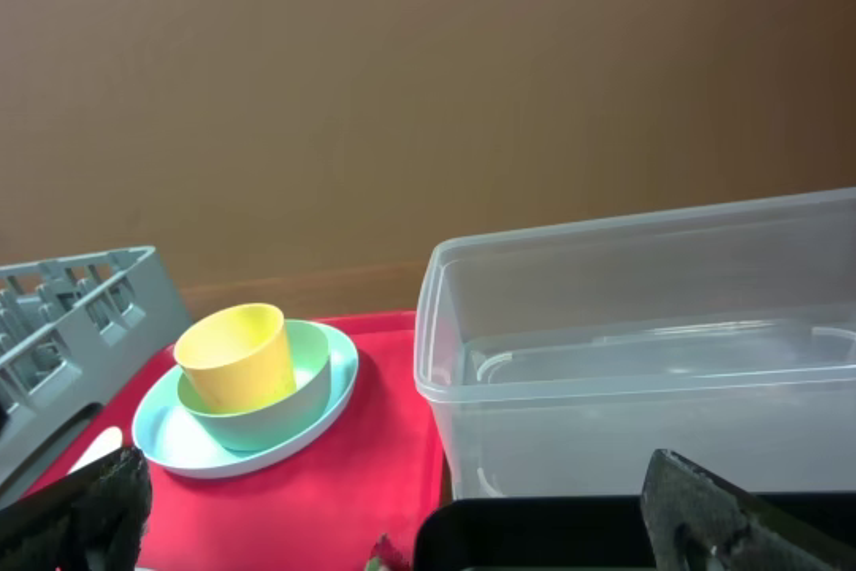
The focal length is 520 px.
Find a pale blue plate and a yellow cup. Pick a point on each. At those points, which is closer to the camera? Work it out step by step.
Pale blue plate: pixel (176, 444), depth ≈ 38.9 cm
Yellow cup: pixel (233, 357), depth ≈ 34.9 cm
Depths: 34.9 < 38.9
Closer to the camera: yellow cup
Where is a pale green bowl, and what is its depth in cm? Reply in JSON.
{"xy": [259, 429], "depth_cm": 34.6}
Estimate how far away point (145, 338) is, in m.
0.50
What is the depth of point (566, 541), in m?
0.25
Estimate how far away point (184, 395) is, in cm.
36.7
